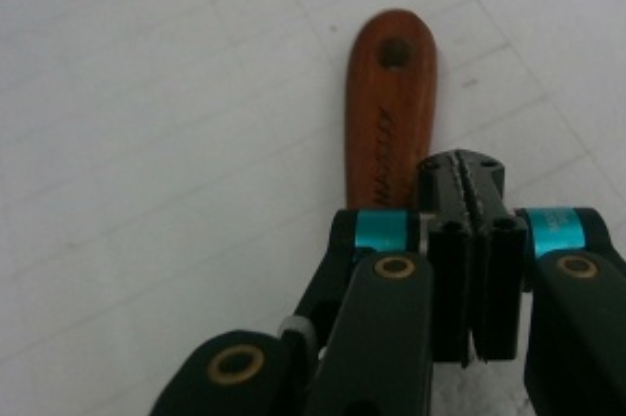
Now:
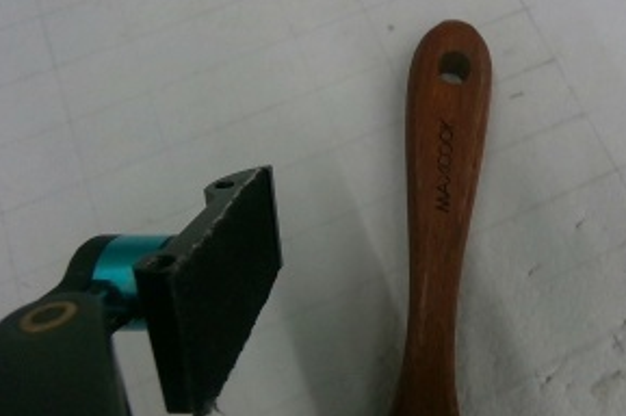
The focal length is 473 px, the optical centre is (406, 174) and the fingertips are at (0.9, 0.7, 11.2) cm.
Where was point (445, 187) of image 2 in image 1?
[384, 178]
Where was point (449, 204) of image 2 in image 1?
[389, 196]
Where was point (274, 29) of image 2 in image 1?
[212, 39]
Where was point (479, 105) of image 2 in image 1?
[422, 89]
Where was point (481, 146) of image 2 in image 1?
[428, 134]
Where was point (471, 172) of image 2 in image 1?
[414, 160]
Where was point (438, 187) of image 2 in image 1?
[376, 178]
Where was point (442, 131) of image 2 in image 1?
[380, 118]
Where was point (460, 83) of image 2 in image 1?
[399, 68]
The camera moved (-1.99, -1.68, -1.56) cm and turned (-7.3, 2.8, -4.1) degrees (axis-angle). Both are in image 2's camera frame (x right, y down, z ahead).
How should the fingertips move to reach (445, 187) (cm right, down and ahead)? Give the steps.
Match in image 1: (384, 178)
Lens distortion: small
With the camera's turn undone = (384, 178) rotated by (7.3, -2.8, 4.1) degrees = (362, 115)
Parallax in x = 362 - 445 = -83 px
Pixels from centre = 362 - 406 = -44 px
Depth = (focal length × move right - pixels from centre × move ahead) / parallax = (473 × (-1.99) - (-44) × (-1.56)) / (-83) = (-941.27 - 68.64) / (-83) = -1009.91 / (-83) = 12.2 cm
Right of the camera = (x - centre x) × depth / focal length = (445 - 406) × 12.2 / 473 = 1.0 cm
Down from the camera = (y - centre y) × depth / focal length = (187 - 174) × 12.2 / 473 = 0.3 cm
Offset = (right, down, depth) - fingertips = (1.0, 0.3, 12.2) - (0.9, 0.7, 11.2) = (0.1, -0.4, 1.0) cm
Between the fingers? maybe
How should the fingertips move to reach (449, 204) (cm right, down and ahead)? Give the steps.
Match in image 1: (389, 196)
Lens distortion: small
With the camera's turn undone = (389, 196) rotated by (7.3, -2.8, 4.1) degrees = (366, 134)
Parallax in x = 366 - 449 = -83 px
Pixels from centre = 366 - 406 = -40 px
Depth = (focal length × move right - pixels from centre × move ahead) / parallax = (473 × (-1.99) - (-40) × (-1.56)) / (-83) = (-941.27 - 62.4) / (-83) = -1003.67 / (-83) = 12.1 cm
Right of the camera = (x - centre x) × depth / focal length = (449 - 406) × 12.1 / 473 = 1.1 cm
Down from the camera = (y - centre y) × depth / focal length = (204 - 174) × 12.1 / 473 = 0.8 cm
Offset = (right, down, depth) - fingertips = (1.1, 0.8, 12.1) - (0.9, 0.7, 11.2) = (0.2, 0.1, 0.9) cm
Between the fingers? maybe
